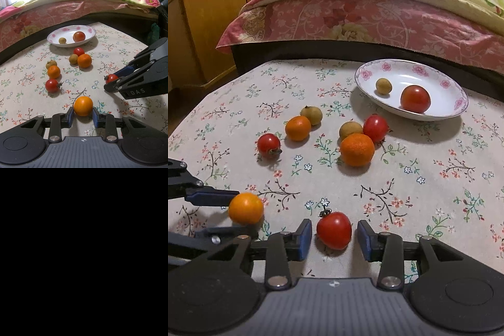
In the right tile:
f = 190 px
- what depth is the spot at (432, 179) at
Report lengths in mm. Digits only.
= 186
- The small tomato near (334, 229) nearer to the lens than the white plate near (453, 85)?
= yep
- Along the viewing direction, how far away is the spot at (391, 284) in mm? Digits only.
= 50
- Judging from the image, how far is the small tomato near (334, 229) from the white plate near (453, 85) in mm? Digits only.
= 295
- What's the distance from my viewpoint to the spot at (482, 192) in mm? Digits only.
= 170
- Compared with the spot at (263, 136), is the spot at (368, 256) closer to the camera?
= yep
